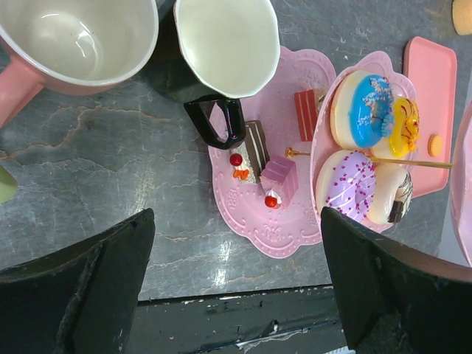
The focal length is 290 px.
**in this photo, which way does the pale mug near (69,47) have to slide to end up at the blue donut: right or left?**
right

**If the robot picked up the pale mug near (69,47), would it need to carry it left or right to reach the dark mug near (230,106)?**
right

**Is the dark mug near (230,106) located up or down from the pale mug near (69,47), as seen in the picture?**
down

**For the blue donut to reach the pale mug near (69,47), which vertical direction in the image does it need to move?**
up

